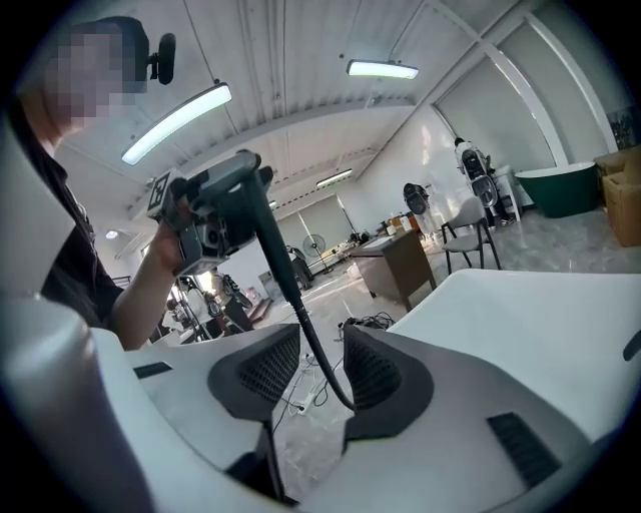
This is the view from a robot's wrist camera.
distance camera to the point at (322,181) ... 4.11 m
Euclidean the point at (354,303)–the point at (414,221) ... 3.00 m
Distance (the point at (382,238), the point at (385,151)) ... 3.64 m
the point at (402,313) depth estimate ... 1.48 m
